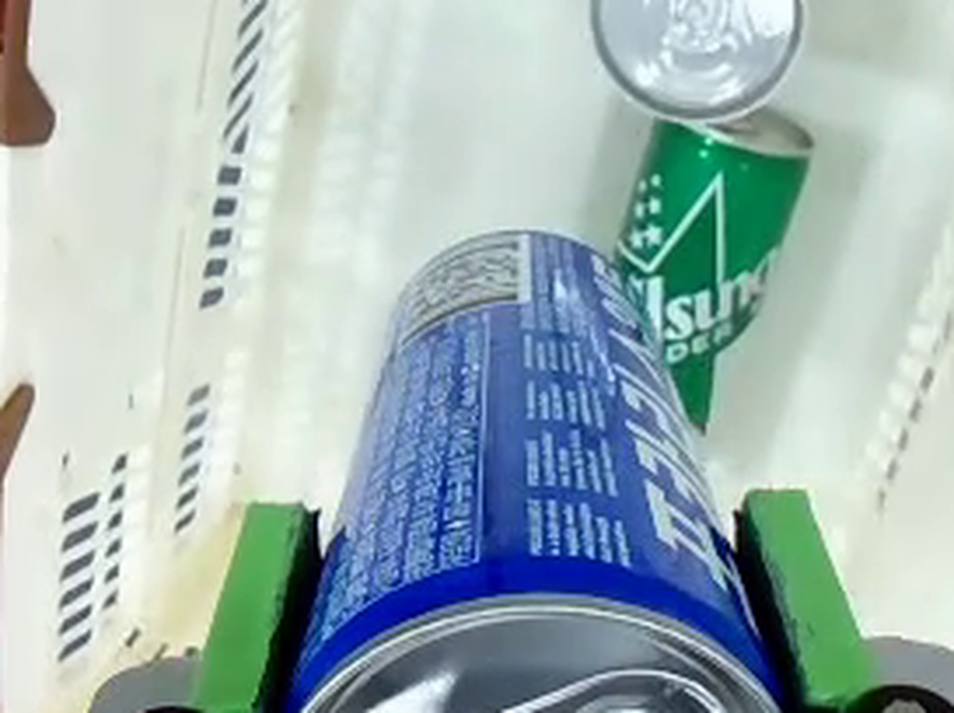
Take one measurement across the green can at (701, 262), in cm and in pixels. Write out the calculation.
Real span ≈ 4.8 cm
Edge pixels: (621, 235), (764, 283)
Apparent span = √((764 − 621)² + (283 − 235)²) = 151 px
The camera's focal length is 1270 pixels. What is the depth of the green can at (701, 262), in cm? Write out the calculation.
Distance from the camera = focal length × real span ÷ apparent span = 1270 × 4.8 ÷ 151 = 40.4 cm
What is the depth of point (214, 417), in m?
0.46
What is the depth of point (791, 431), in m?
0.46
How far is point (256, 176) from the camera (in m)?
0.44
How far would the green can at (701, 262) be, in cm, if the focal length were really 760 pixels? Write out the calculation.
Distance from the camera = focal length × real span ÷ apparent span = 760 × 4.8 ÷ 151 = 24.2 cm
